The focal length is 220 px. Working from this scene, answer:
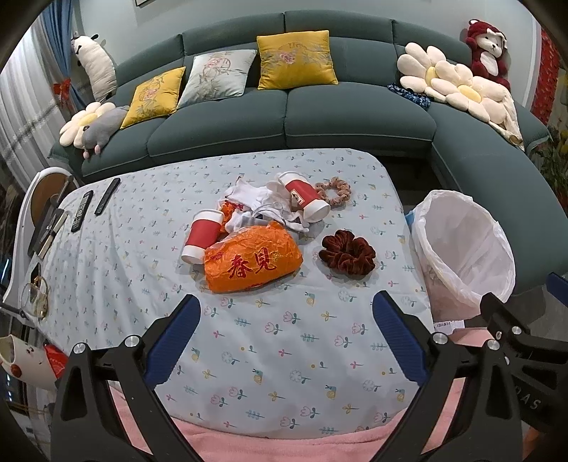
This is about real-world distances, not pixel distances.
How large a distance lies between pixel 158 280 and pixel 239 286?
0.165 m

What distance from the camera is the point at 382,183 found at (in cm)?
43.2

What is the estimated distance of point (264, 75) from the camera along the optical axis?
984mm

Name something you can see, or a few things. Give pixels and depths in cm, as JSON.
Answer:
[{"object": "light blue tablecloth", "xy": [270, 348], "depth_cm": 26.4}, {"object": "orange bag", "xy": [252, 261], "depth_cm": 30.2}, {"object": "bin", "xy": [465, 248], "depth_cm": 40.1}]

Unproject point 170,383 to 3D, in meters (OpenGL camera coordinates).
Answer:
(-0.168, -0.225, -0.231)

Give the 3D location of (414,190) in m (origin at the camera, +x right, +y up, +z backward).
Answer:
(0.701, 0.218, -1.018)

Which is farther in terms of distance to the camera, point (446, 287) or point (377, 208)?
point (377, 208)

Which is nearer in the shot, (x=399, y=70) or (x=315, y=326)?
(x=315, y=326)

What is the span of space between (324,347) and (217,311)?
0.163 m

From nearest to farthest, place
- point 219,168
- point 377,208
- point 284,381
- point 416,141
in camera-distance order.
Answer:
point 284,381
point 377,208
point 219,168
point 416,141

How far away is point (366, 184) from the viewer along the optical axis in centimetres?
43.3

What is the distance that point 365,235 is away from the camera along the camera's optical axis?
1.180ft

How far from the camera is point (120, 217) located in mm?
456

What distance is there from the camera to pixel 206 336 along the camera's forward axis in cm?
27.8

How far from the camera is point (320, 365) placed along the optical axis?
9.60 inches

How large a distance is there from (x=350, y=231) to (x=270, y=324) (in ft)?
0.665

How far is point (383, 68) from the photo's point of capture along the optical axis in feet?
3.156

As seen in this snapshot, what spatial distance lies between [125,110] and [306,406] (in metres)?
1.728
